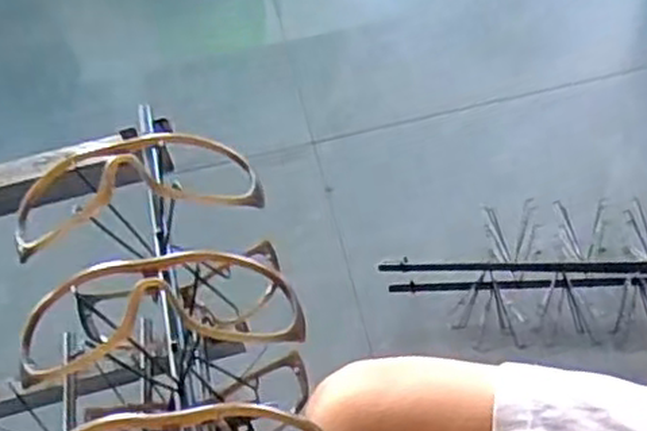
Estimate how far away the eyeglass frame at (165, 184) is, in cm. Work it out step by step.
Edges: (16, 220), (254, 168)
True span ≈ 13.3 cm
Apparent span = sqrt((254 - 16)^2 + (220 - 168)^2) = 244 px
Focal length ≈ 790 px
Distance = focal length * true span / apparent span = 790 * 13.3 / 244 = 43.1 cm
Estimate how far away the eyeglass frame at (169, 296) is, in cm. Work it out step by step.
Edges: (20, 342), (299, 301)
True span ≈ 13.9 cm
Apparent span = sqrt((299 - 20)^2 + (342 - 301)^2) = 282 px
Distance = focal length * true span / apparent span = 790 * 13.9 / 282 = 38.9 cm
